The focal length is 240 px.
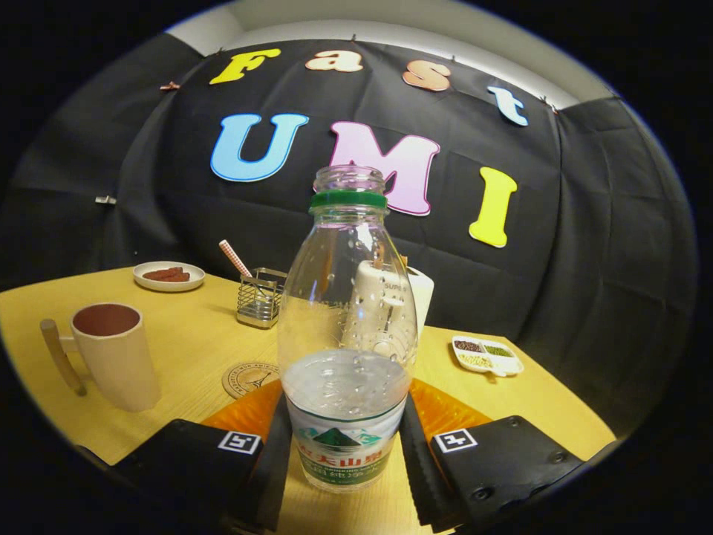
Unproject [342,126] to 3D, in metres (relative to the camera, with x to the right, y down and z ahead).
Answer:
(-0.037, -0.494, 0.626)

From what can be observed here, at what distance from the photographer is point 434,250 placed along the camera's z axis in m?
0.664

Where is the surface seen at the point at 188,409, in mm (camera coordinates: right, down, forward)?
(-151, 145, 143)

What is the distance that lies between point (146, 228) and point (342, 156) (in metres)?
0.811

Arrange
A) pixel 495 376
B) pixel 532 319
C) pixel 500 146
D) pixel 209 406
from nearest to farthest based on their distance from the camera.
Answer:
pixel 209 406
pixel 495 376
pixel 500 146
pixel 532 319

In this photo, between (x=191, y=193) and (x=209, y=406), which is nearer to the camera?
(x=209, y=406)

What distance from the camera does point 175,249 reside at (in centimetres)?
70.7

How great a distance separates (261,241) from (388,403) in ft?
2.182

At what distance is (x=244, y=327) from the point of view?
334 millimetres

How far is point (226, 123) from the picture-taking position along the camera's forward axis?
63.2 cm

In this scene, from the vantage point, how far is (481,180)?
64.4 cm

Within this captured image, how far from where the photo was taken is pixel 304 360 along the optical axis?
8.7 centimetres

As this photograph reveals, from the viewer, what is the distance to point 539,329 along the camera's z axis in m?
0.672

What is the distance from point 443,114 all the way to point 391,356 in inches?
34.36

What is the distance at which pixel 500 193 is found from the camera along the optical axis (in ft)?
2.127

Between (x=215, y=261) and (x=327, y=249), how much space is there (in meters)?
0.743

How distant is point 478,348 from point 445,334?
0.353ft

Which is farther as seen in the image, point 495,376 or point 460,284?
point 460,284

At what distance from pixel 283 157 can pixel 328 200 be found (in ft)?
2.239

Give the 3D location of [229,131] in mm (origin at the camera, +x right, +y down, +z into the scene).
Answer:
(-431, -549, 636)

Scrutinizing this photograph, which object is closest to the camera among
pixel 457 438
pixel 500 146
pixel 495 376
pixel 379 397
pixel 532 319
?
pixel 457 438

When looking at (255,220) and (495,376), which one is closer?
(495,376)

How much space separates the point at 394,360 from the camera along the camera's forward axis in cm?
9.0
